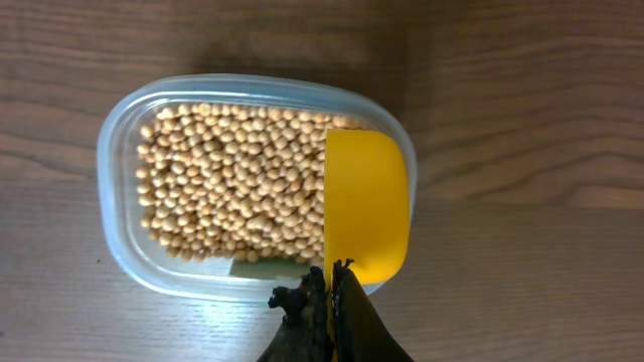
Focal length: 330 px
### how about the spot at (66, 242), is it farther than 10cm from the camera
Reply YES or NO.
YES.

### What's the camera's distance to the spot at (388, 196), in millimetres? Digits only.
115

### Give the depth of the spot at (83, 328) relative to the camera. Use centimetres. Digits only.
26.7

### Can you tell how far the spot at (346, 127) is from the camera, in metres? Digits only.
0.183

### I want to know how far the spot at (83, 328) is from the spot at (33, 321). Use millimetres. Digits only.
37

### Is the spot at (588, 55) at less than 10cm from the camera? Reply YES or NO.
NO.

